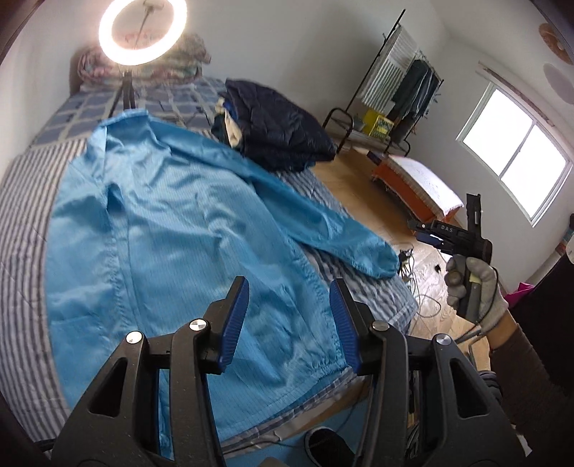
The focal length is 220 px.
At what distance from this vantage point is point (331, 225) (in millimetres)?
527

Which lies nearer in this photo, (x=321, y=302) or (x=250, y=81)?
(x=321, y=302)

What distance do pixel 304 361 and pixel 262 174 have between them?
409mm

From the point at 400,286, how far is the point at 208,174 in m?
0.539

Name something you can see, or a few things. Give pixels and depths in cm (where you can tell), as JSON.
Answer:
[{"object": "grey-striped mattress", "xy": [25, 201]}, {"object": "ring light", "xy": [142, 28]}, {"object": "shiny light-blue jacket", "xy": [172, 230], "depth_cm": 34.3}]

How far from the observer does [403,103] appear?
184.2 cm

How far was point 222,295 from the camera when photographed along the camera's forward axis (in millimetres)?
311

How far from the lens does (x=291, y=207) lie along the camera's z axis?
1.690ft

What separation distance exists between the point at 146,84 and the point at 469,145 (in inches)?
144.09

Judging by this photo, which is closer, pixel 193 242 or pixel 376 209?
pixel 193 242

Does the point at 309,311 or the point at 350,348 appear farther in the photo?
the point at 309,311

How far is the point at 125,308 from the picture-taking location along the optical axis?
22.3 cm

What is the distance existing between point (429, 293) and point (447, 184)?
222.3cm

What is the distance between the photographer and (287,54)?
1.416m

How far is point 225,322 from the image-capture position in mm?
81

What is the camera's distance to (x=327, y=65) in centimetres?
164.0

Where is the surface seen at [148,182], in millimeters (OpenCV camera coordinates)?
(-303, -97, 400)

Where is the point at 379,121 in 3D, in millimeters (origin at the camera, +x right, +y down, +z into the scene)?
(966, -1127, 2029)
